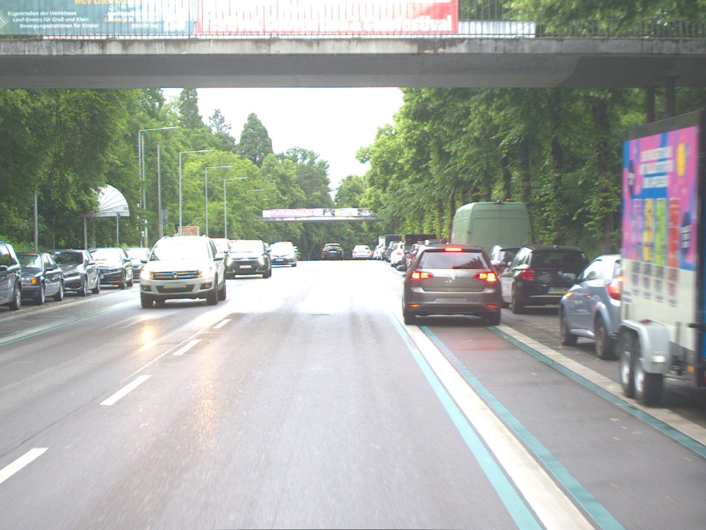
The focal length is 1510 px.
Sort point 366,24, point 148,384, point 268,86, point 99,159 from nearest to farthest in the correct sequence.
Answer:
point 148,384
point 366,24
point 268,86
point 99,159

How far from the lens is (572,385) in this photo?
53.0ft

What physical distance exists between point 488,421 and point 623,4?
43.0 ft

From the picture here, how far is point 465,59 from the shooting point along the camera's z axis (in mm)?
29174

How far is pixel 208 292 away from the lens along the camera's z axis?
117 ft

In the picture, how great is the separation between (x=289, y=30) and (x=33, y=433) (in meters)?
18.0

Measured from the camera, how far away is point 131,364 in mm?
18457

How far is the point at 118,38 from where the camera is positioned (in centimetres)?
3374

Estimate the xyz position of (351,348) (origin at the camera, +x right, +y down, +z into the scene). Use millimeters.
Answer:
(-23, 1153, 21138)

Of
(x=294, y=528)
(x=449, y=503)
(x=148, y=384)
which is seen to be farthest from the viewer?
(x=148, y=384)

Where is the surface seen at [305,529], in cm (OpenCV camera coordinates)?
(-25, 139, 800)

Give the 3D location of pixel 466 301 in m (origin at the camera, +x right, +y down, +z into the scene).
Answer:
(1.99, 0.64, 26.47)

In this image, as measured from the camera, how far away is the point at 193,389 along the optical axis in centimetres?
1542

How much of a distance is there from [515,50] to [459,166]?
50220 mm

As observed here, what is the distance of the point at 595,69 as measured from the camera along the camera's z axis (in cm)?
2960

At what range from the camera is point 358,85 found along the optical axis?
104ft

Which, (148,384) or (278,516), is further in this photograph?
(148,384)

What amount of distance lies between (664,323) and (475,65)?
1565cm

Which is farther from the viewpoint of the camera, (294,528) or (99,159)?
(99,159)

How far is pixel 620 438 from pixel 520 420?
1.42 metres

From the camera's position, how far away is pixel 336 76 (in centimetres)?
3010

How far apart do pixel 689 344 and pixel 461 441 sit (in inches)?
104

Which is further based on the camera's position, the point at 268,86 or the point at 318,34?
the point at 268,86
